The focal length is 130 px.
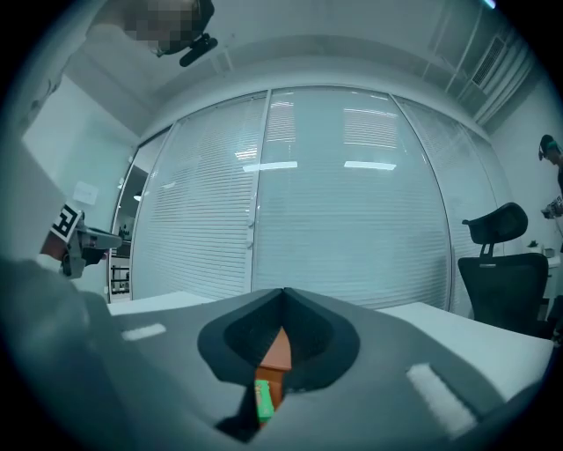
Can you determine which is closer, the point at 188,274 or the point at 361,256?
the point at 361,256

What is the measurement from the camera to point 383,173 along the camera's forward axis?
55.8 centimetres

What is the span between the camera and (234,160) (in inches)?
28.11

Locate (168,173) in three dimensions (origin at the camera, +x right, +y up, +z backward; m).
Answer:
(-0.900, 0.397, -0.819)

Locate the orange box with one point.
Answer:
[279, 352]

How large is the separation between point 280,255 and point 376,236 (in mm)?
431

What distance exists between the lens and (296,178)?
0.623 meters

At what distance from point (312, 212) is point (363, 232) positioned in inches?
9.46

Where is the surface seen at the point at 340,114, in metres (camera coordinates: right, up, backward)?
(0.379, 0.707, -0.683)

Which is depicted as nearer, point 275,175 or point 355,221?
point 355,221

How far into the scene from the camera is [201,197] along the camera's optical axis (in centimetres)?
69.3

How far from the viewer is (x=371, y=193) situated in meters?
0.549

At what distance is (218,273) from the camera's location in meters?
0.574

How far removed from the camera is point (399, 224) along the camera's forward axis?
49.8 cm

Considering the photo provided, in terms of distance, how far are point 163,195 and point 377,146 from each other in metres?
1.444

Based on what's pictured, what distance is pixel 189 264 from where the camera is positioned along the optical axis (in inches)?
23.98

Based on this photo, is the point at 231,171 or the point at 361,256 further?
the point at 231,171

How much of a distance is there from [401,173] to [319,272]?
2.191 feet

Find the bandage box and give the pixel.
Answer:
(262, 397)
